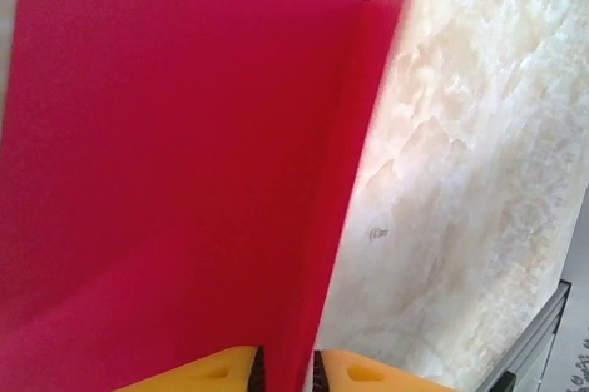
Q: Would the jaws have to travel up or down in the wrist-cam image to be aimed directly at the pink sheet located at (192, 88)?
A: Up
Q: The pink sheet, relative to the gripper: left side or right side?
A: Left
